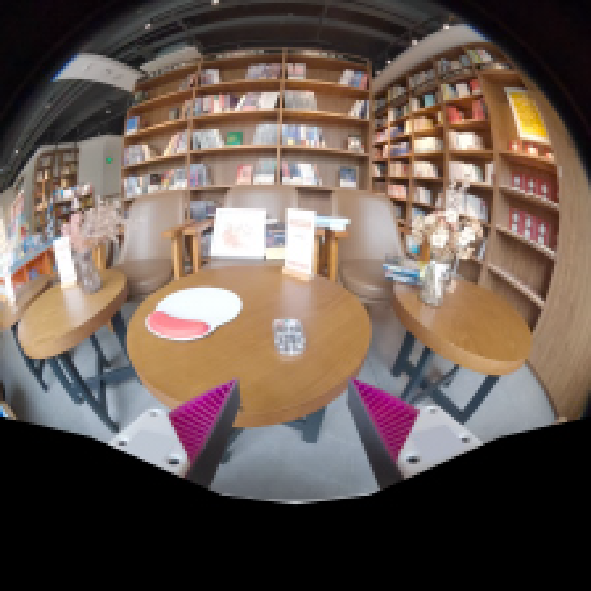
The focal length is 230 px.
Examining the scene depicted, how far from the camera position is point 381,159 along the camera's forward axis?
11.958 feet

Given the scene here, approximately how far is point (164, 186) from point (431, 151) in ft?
10.525

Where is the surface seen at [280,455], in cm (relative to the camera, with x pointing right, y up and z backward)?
(-5.3, -57.3, -67.7)

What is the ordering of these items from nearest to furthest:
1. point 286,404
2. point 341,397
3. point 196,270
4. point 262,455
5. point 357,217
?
1. point 286,404
2. point 262,455
3. point 341,397
4. point 196,270
5. point 357,217

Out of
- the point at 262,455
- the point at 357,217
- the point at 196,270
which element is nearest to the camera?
the point at 262,455

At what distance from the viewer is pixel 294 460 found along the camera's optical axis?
659 millimetres

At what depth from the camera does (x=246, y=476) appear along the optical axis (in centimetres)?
58.4

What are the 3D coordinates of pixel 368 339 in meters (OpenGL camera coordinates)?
(0.157, -0.097, -0.481)

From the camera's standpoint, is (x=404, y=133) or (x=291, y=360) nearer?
(x=291, y=360)

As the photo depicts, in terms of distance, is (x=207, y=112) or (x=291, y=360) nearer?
(x=291, y=360)

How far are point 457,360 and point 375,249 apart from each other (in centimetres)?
102.5

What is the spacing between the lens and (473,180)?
4.873ft

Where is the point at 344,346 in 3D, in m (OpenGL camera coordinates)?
(0.099, -0.107, -0.458)

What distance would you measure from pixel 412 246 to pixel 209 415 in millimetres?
3314

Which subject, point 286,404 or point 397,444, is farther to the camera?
point 286,404

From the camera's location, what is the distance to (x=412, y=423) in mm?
88

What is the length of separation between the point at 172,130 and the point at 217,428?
2811 mm

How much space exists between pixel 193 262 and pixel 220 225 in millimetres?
270

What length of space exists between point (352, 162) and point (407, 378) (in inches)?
85.87

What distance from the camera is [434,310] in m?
0.612

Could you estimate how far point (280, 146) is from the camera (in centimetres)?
181.1

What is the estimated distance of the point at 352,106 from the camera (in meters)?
1.849

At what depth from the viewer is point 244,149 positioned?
188.6 cm
